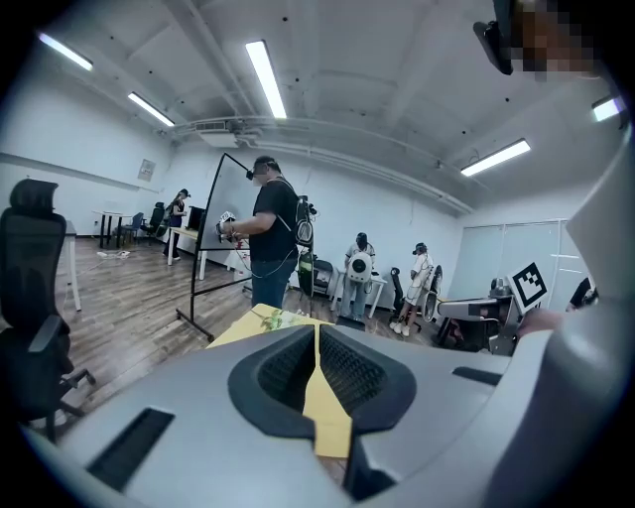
(1) Which is the closer of the two, the spot at pixel [364, 191] or the person at [267, 244]?
Solution: Looks like the person at [267, 244].
(2) does the spot at pixel [196, 344] exceed 2 m in distance from the camera
Reply YES or NO.
Solution: NO
(3) What is the distance between the camera and the spot at pixel [234, 307], in meters?
Solution: 2.00 m, roughly.
(4) Okay, how far behind the spot at pixel [308, 276] does the spot at pixel [366, 231] sit, in meters?
Solution: The spot at pixel [366, 231] is farther by 2.12 m.
(5) How far does the camera sit from the spot at pixel [345, 152], in meters?
Solution: 3.01 m, roughly.
(6) The spot at pixel [345, 152] and the person at [267, 244]: distance, in meters?
Solution: Approximately 3.10 m.
(7) How far is the spot at pixel [196, 344] from the spot at pixel [364, 191], in meters?
Solution: Straight line: 4.00 m.
